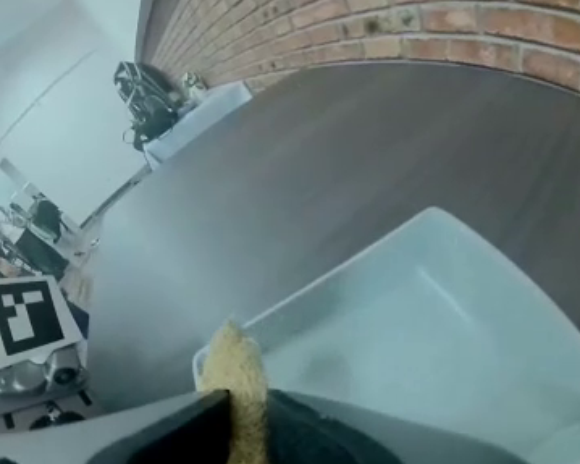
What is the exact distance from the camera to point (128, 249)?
38.1 cm

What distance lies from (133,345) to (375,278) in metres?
0.262

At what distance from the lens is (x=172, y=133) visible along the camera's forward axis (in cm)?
103.6

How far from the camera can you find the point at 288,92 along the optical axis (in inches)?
24.00

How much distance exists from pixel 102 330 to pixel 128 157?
397.0cm

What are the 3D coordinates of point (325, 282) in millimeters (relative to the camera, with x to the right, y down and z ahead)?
(23, 31, 153)

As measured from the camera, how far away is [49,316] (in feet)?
0.413

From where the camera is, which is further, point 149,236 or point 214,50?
point 214,50

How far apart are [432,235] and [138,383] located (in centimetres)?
29.1

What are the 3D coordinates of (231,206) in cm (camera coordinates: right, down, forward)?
(-8.0, -3.7, 33.3)

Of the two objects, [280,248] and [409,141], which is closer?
[280,248]

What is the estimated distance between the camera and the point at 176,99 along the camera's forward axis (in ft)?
4.125

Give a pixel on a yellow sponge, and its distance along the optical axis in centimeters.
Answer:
(235, 463), 8.2 centimeters

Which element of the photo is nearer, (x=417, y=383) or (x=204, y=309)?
(x=417, y=383)

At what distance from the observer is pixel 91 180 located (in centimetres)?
307.7

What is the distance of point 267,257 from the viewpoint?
0.788ft

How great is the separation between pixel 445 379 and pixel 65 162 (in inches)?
177.86

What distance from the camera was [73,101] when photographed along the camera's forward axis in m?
2.546
